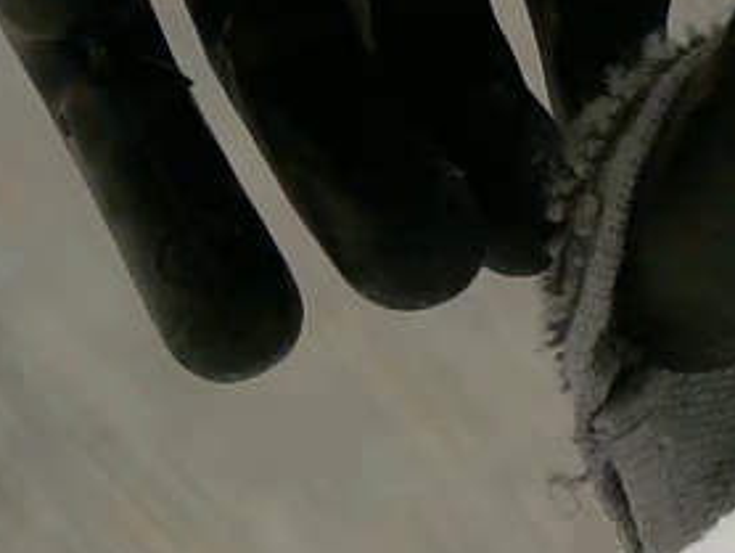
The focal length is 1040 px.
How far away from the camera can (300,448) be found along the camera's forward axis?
0.614m

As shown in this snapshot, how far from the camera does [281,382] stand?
61.5 centimetres

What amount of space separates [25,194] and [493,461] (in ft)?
0.999

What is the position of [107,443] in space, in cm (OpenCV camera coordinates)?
(-14.6, 9.6, 61.3)

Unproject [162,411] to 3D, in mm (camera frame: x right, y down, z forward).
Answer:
(-115, 78, 614)

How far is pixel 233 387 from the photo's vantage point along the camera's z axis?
24.23 inches

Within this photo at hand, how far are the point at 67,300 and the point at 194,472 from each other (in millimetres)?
120

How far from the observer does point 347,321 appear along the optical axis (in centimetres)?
61.7

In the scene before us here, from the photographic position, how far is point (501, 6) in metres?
0.623

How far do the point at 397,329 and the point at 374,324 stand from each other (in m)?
0.014

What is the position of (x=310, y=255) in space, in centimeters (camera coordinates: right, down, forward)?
(-3.1, -1.1, 61.6)

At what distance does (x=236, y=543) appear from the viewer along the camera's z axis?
24.12 inches

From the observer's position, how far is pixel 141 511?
612 mm

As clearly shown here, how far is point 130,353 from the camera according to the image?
61.5 cm

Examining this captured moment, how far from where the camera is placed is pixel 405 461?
615mm
